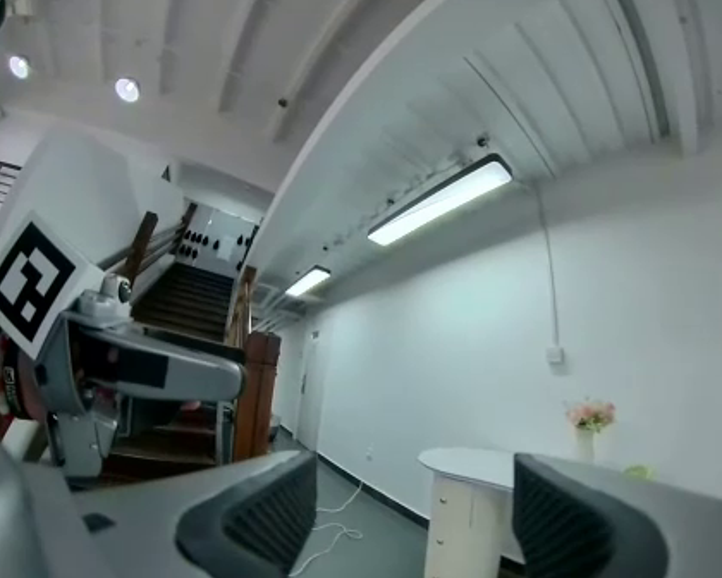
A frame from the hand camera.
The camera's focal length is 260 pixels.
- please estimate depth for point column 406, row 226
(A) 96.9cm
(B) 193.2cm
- B
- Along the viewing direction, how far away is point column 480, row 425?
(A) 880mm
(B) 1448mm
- B
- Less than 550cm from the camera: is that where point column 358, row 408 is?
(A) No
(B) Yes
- B
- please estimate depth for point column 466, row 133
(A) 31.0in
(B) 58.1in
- B
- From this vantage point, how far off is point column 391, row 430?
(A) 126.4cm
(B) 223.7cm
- B
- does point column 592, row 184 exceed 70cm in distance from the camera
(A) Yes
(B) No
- A
